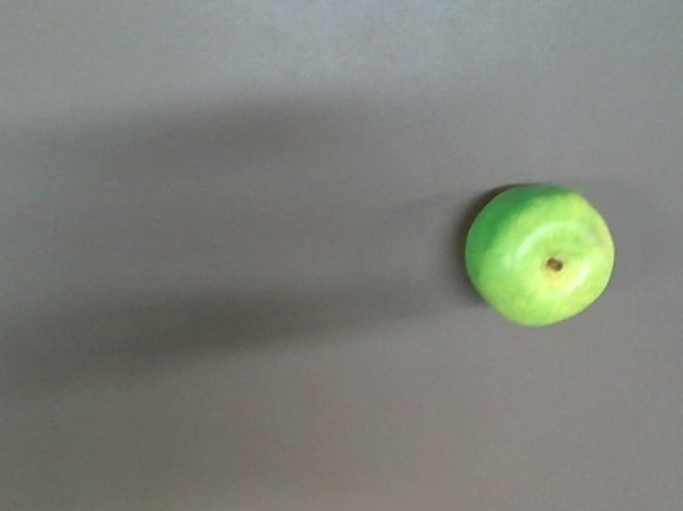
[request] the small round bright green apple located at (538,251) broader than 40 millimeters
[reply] yes
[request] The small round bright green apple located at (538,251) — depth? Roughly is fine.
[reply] 34 centimeters
